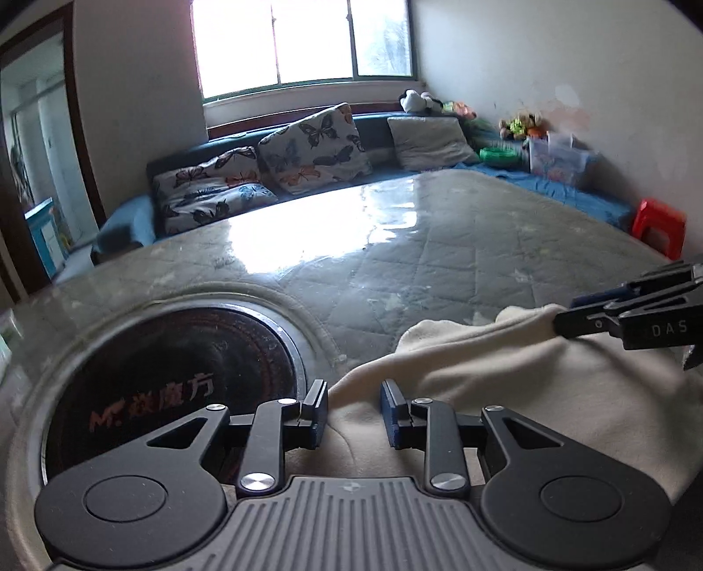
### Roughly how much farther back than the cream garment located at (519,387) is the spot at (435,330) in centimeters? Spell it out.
four centimetres

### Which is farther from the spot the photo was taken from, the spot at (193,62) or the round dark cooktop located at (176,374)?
the spot at (193,62)

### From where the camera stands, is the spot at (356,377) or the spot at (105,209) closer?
the spot at (356,377)

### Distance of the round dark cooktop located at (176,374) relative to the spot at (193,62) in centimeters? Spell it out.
two hundred six centimetres

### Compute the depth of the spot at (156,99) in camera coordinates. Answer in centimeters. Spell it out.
one hundred thirty-seven centimetres

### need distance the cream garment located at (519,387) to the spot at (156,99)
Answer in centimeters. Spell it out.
two hundred seventeen centimetres

